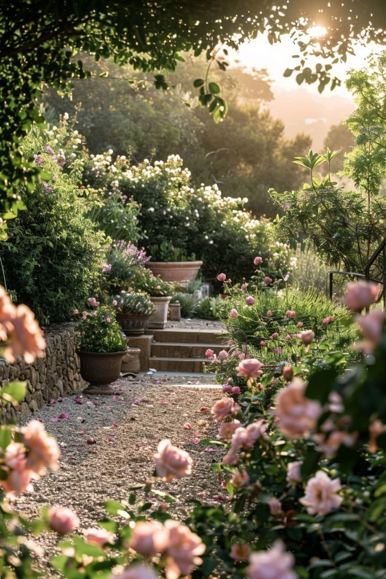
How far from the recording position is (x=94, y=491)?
395 cm

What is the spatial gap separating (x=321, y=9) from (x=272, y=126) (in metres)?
25.0

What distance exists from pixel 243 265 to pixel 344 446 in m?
12.0

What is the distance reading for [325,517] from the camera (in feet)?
6.44

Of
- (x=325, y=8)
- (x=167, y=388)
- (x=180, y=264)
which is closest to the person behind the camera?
(x=325, y=8)

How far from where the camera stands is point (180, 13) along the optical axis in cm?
264

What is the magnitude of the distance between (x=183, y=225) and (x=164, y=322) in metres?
4.03

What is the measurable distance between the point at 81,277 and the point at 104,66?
1780cm

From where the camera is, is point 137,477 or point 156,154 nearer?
point 137,477

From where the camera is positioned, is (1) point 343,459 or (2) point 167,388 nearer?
(1) point 343,459

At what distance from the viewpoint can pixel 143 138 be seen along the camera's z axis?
23781 mm

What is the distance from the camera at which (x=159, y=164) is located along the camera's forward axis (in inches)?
534

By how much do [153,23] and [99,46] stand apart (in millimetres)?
445

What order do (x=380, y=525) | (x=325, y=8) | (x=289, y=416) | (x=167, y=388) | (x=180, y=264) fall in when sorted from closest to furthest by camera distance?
(x=289, y=416)
(x=380, y=525)
(x=325, y=8)
(x=167, y=388)
(x=180, y=264)

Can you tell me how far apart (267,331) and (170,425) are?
4.03 feet

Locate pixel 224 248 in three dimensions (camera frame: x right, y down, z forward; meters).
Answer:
(0.65, -0.84, 13.42)

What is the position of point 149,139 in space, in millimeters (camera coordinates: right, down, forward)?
(-1568, -5426, 23812)

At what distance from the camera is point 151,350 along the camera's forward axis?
346 inches

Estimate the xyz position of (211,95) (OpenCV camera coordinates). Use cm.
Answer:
(8, -78, 265)

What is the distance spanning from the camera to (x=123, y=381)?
7688 millimetres

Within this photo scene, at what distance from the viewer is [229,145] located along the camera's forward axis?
25828 mm

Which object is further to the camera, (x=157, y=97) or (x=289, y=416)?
(x=157, y=97)

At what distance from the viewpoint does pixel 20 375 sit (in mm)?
5492
